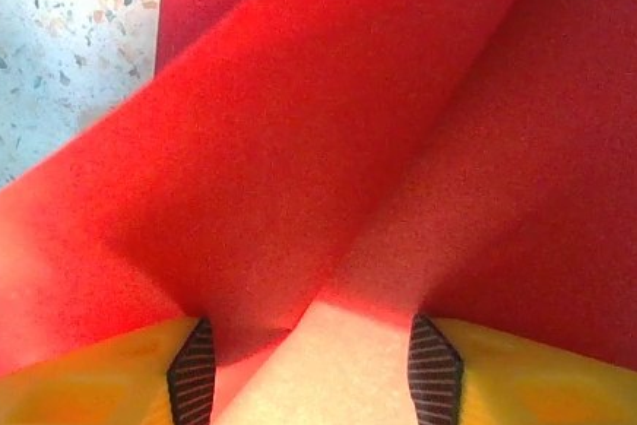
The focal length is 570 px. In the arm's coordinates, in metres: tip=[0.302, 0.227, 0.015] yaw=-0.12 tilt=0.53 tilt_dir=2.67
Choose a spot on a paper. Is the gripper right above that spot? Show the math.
Paper: at (319, 98)
Going straight down, the gripper lands at: (328, 328)
Offset right in the picture ≈ 0.002 m
Offset up in the picture ≈ 0.042 m
Picture right, in the arm's axes = (cos(yaw), sin(yaw)) = (cos(-0.12), sin(-0.12)) = (0.993, -0.120)
Picture up, in the arm's axes = (-sin(yaw), cos(yaw)) = (0.120, 0.993)
Move = offset right × picture right + offset up × picture up = 0.002 × (0.993, -0.120) + 0.042 × (0.120, 0.993) = (0.007, 0.041) m
Goal = tip + move = (0.302, 0.227) + (0.007, 0.041) = (0.309, 0.268) m
Length of the move = √(0.007² + 0.041²) = 0.042 m
Lined up (within 0.02 m)? 0.042 ≥ 0.02, so no
